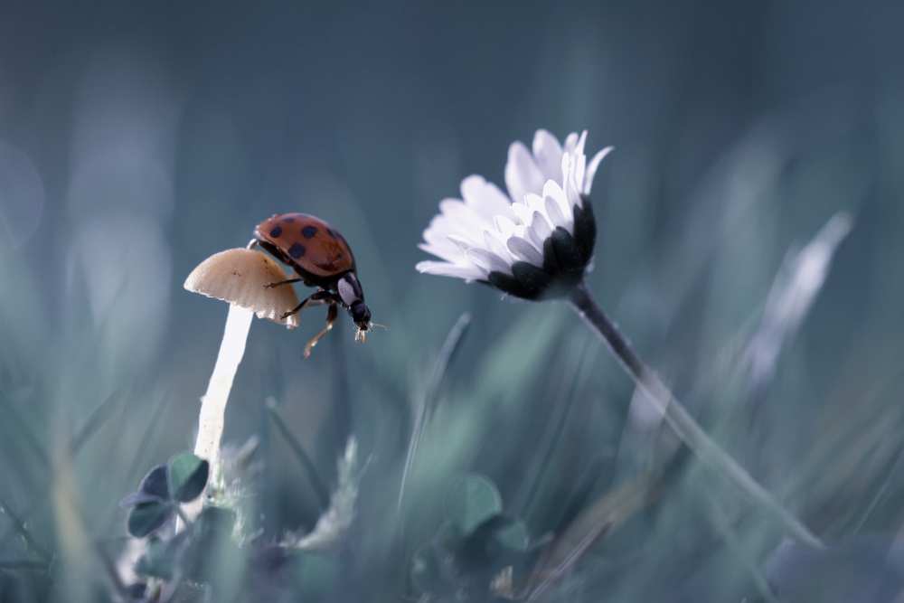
[request] Find the true width of the mushroom.
[reply] 0.2 inches.
[request] Range to the mushroom?
a. 6.1 inches
b. 3.0 inches
[reply] b
[request] From the mushroom at <243, 305>, how far is the white mushroom stem at <220, 392>?
[reply] 0.2 inches.
[request] please estimate depth for the pale mushroom cap
a. 9.1 inches
b. 6.3 inches
c. 4.4 inches
d. 3.0 inches
[reply] d
[request] Estimate the physical length of the mushroom from the picture.
[reply] 0.5 inches.
[request] How far is it from the white daisy at <521, 221> over to the daisy stem at <684, 418>?
a. 0.3 inches
b. 0.7 inches
[reply] b
